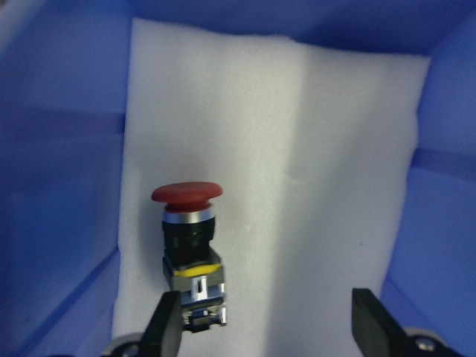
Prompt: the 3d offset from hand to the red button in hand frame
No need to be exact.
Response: 2 inches left; 2 inches up; 1 inch forward

